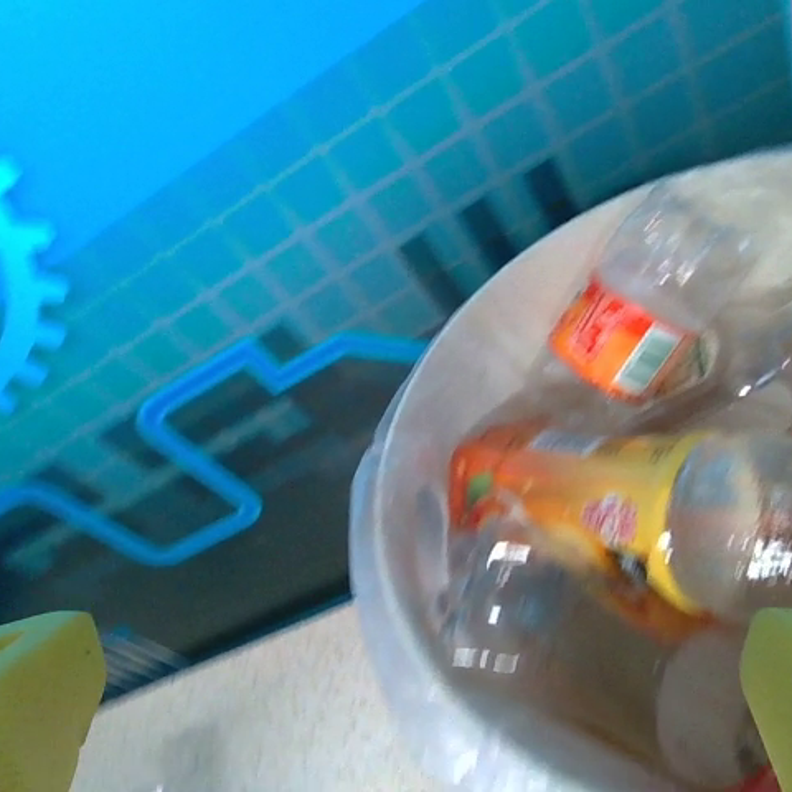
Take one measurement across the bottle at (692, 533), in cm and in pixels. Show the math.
True span: about 6.1 cm
Edges: (690, 611), (696, 433)
Apparent span = sqrt((696 - 690)^2 + (611 - 433)^2) = 178 px
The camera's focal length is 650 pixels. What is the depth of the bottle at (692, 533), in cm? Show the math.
Distance = focal length * true span / apparent span = 650 * 6.1 / 178 = 22.3 cm
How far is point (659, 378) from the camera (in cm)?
29.9
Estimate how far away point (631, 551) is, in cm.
22.6
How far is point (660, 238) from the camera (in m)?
0.316
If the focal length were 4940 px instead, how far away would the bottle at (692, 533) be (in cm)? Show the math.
Distance = focal length * true span / apparent span = 4940 * 6.1 / 178 = 169.3 cm
